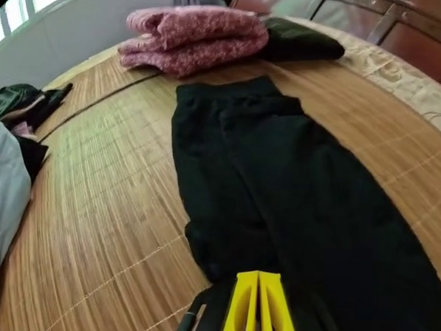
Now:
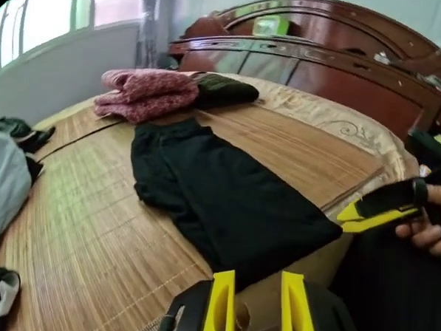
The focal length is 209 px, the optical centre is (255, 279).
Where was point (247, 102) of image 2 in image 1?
[330, 59]
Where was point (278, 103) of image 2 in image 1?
[372, 68]
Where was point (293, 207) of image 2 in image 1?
[431, 315]
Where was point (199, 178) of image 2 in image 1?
[304, 231]
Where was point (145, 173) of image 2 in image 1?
[203, 203]
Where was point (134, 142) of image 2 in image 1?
[177, 114]
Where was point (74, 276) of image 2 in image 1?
out of view
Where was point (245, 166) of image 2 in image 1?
[368, 202]
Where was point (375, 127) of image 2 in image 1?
out of view
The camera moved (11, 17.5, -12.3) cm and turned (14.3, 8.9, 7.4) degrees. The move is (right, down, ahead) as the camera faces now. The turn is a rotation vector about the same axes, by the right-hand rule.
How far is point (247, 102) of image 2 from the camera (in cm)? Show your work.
Match in image 1: (330, 59)
Lens distortion: too large to triangulate
Depth by eye: about 71.8 cm
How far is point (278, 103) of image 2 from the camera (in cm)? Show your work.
Match in image 1: (372, 68)
Lens distortion: too large to triangulate
Depth by eye: about 69.9 cm
